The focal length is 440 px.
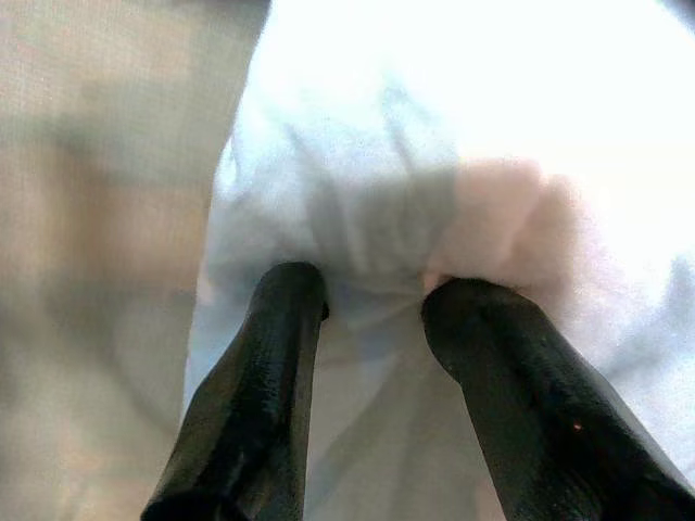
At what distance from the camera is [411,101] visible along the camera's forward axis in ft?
0.246

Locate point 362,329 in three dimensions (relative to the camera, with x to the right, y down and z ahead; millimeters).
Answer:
(3, 17, 103)

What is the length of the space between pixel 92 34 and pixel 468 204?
0.080m

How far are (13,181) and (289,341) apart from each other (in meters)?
0.074

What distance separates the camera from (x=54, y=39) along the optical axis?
0.279ft

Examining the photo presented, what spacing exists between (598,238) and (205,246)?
0.256ft

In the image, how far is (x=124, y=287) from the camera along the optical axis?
0.103 m

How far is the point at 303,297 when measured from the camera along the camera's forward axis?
0.266 ft

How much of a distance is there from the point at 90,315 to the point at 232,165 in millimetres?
56

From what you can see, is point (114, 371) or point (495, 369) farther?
point (114, 371)

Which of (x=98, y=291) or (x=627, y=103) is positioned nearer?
(x=627, y=103)

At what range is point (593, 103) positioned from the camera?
0.072 metres

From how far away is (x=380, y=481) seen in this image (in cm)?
11.0

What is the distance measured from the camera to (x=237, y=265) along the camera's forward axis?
0.098 m

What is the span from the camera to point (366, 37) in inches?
2.84

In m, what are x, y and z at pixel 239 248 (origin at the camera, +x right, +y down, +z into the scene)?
(-0.024, -0.002, 0.096)

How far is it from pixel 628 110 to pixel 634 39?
0.034ft

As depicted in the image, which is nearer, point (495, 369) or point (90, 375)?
point (495, 369)

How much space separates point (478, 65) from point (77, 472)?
0.146 m

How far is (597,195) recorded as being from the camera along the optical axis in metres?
0.076

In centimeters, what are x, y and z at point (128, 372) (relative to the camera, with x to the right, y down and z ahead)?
(-5.7, 3.1, 11.5)
